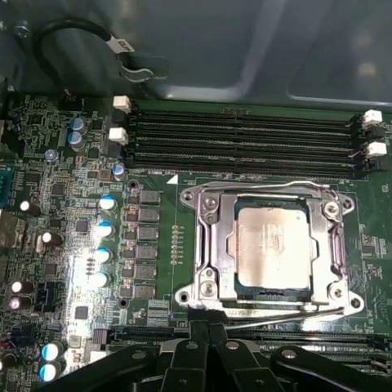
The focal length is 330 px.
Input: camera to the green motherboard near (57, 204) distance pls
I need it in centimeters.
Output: 18.4 cm
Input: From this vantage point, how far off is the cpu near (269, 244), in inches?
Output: 7.0 in
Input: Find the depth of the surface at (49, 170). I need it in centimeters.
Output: 19.0 cm
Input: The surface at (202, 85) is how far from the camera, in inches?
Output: 7.9 in
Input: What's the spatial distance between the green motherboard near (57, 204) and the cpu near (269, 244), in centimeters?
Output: 12.2 cm
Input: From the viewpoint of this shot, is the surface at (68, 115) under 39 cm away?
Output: yes
